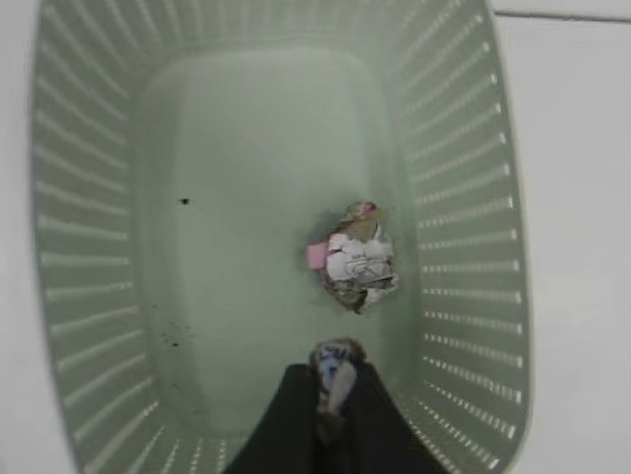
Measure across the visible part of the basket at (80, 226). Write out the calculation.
True span ~ 16.0 cm
Edge pixels: (36, 266), (522, 228)
Apparent span = sqrt((522 - 36)**2 + (266 - 228)**2) = 487 px
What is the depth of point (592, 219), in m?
0.315
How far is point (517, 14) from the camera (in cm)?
31.7
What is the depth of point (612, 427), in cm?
31.0
